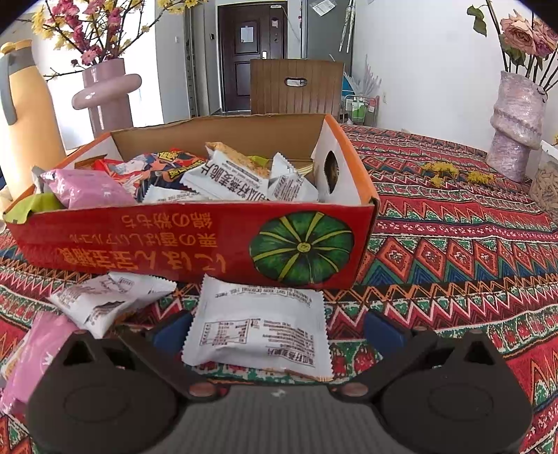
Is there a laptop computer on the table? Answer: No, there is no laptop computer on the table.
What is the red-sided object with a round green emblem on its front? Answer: An open box holding packets
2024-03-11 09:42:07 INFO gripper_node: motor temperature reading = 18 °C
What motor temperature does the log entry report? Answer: The log entry reports a motor temperature of 18 °C.
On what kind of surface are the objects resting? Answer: A patterned, multicoloured tablecloth
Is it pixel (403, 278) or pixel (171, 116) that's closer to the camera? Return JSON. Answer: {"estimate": "pixel (403, 278)"}
